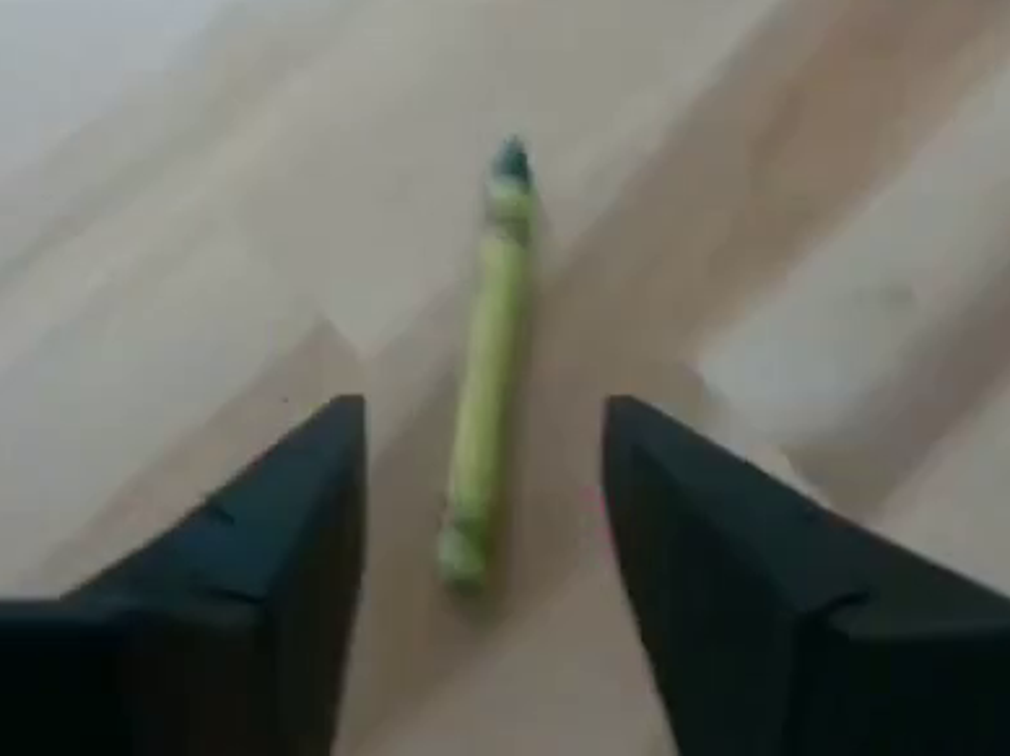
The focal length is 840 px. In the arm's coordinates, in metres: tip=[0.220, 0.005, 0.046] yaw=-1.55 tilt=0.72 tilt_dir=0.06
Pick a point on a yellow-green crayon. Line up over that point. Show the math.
Yellow-green crayon: pixel (484, 370)
Where the gripper would land: (482, 496)
Error right in the picture ≈ 0.001 m
Error up in the picture ≈ 0.025 m
Picture right, in the arm's axes = (cos(yaw), sin(yaw)) = (cos(-1.55), sin(-1.55)) = (0.021, -1.000)
Picture up, in the arm's axes = (-sin(yaw), cos(yaw)) = (1.000, 0.021)
Move = error right × picture right + error up × picture up = 0.001 × (0.021, -1.000) + 0.025 × (1.000, 0.021) = (0.025, 0.000) m
Target = tip + move = (0.220, 0.005) + (0.025, 0.000) = (0.245, 0.005) m
Distance to move = √(0.025² + 0.000²) = 0.025 m
Already lined up (within 0.02 m)? 0.025 ≥ 0.02, so no
